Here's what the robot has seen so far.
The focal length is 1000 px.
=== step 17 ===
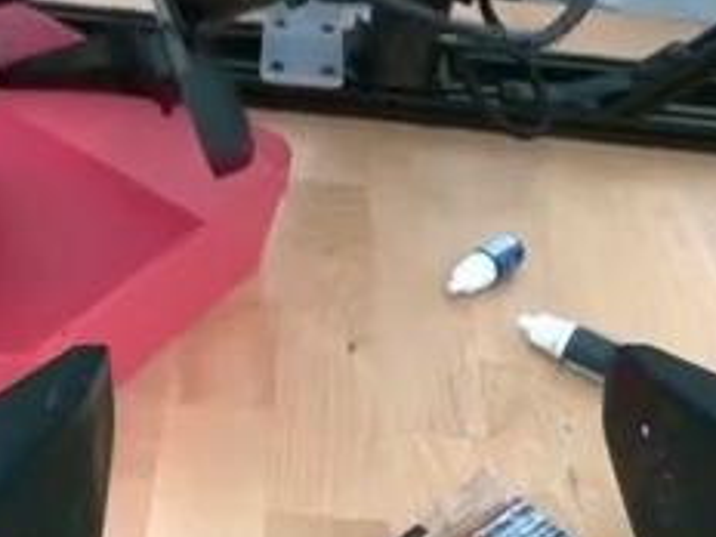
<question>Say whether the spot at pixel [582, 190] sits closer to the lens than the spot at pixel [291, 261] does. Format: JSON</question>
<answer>{"answer": false}</answer>
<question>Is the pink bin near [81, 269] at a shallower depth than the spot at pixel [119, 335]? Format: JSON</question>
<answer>{"answer": false}</answer>
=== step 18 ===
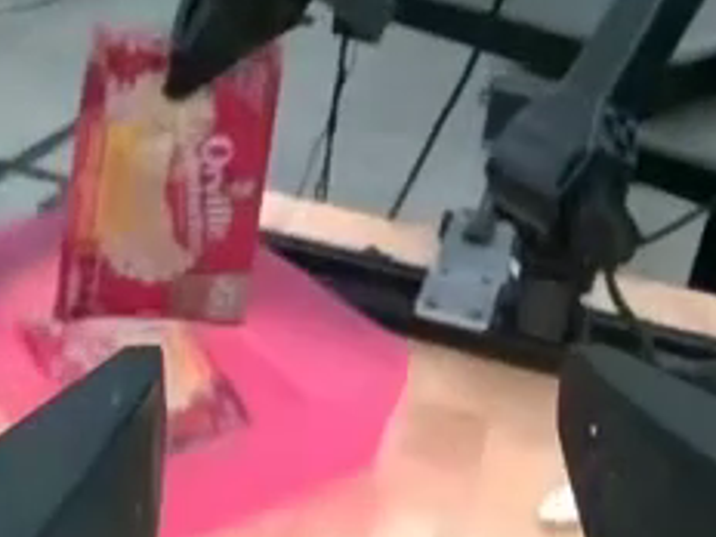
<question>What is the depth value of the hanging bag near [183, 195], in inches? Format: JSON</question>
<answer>{"answer_in": 19.5}</answer>
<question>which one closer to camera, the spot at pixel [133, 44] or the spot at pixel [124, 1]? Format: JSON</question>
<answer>{"answer": "spot at pixel [133, 44]"}</answer>
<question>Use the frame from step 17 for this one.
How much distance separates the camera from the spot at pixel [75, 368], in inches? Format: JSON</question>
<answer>{"answer_in": 3.8}</answer>
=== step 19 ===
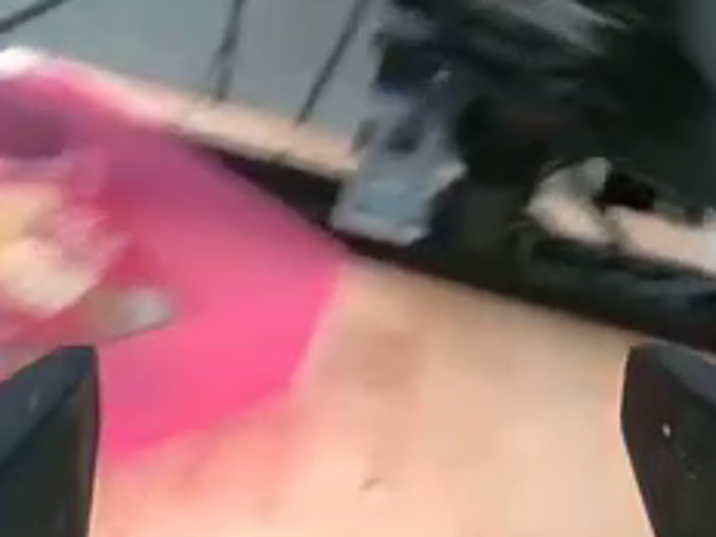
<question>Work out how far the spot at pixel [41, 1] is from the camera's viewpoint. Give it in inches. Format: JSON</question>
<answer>{"answer_in": 133.5}</answer>
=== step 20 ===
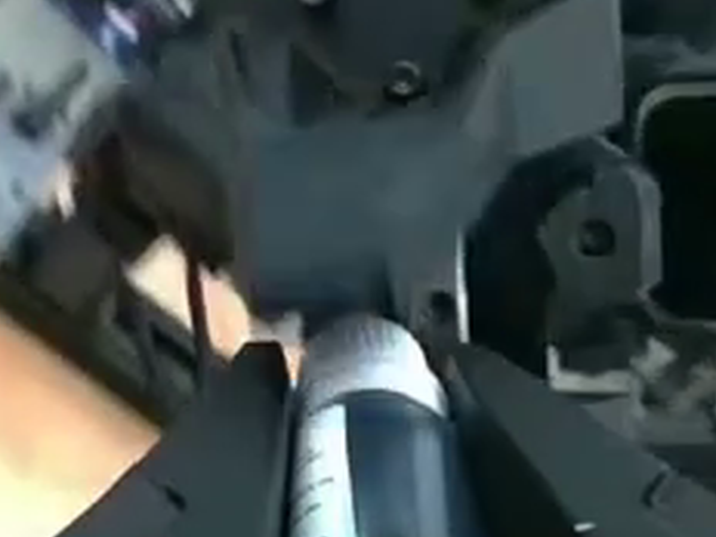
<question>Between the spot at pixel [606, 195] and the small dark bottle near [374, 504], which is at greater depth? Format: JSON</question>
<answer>{"answer": "spot at pixel [606, 195]"}</answer>
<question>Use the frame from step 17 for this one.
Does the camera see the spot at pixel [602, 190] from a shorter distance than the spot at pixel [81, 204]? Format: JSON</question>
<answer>{"answer": false}</answer>
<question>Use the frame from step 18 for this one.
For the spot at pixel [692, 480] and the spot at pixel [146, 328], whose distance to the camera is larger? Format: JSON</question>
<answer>{"answer": "spot at pixel [146, 328]"}</answer>
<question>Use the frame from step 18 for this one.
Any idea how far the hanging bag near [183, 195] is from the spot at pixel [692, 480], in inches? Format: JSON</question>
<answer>{"answer_in": 17.0}</answer>
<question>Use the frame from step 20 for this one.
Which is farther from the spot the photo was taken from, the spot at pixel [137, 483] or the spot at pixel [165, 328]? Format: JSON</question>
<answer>{"answer": "spot at pixel [165, 328]"}</answer>
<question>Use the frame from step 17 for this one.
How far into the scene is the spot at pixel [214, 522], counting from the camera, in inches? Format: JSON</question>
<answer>{"answer_in": 15.2}</answer>
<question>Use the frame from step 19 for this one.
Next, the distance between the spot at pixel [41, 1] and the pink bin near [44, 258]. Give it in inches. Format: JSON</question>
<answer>{"answer_in": 127.0}</answer>
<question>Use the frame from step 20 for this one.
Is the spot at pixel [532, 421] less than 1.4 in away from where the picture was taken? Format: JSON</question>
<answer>{"answer": false}</answer>
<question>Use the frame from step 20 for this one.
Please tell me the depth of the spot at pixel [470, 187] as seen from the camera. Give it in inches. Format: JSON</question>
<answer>{"answer_in": 4.6}</answer>
